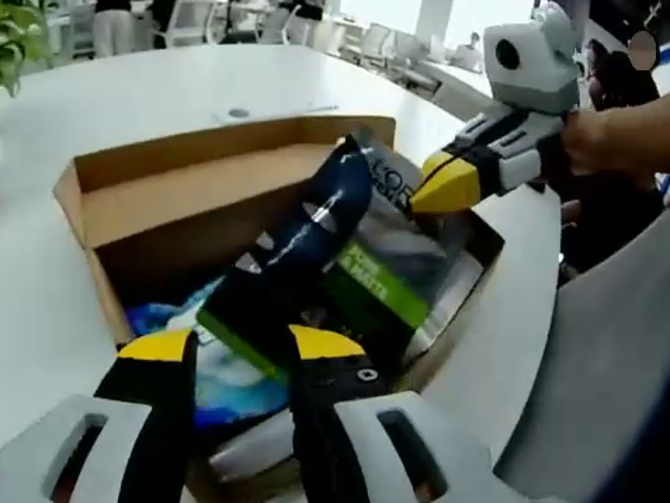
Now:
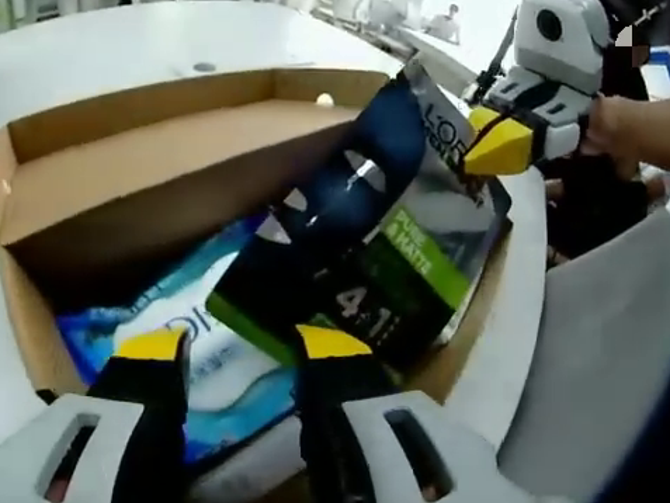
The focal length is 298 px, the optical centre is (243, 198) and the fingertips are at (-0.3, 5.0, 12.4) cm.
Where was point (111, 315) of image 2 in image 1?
[166, 309]
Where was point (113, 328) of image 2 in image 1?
[166, 319]
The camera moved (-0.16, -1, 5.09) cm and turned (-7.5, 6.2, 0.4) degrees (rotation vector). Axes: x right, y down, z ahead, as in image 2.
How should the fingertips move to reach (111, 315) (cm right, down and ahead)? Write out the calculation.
Same point in image 1: (166, 309)
Lens distortion: too large to triangulate
Depth: about 13.9 cm
Right of the camera: about -7.0 cm
Down from the camera: about 6.2 cm
Offset = (right, down, depth) - fingertips = (-7.0, 6.2, 13.9) - (-0.3, 5.0, 12.4) = (-6.7, 1.2, 1.5) cm
Would closing now pinch that exact spot? no
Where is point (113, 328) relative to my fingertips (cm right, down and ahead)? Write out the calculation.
Same point in image 1: (166, 319)
Lens distortion: too large to triangulate
Depth: about 13.6 cm
Right of the camera: about -6.9 cm
Down from the camera: about 6.8 cm
Offset = (right, down, depth) - fingertips = (-6.9, 6.8, 13.6) - (-0.3, 5.0, 12.4) = (-6.6, 1.8, 1.2) cm
Would closing now pinch that exact spot? no
